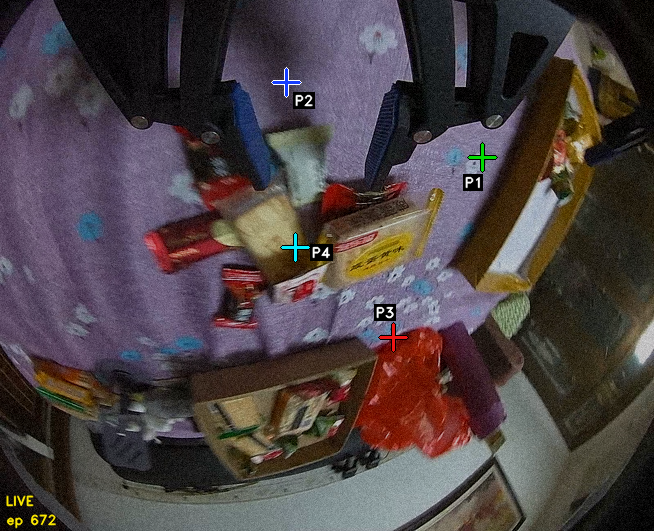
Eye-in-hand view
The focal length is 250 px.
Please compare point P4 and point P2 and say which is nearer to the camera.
point P2
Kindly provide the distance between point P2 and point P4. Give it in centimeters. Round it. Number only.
10
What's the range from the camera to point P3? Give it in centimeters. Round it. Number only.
32
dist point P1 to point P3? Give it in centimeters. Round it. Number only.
25
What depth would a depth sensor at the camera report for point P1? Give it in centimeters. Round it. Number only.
19
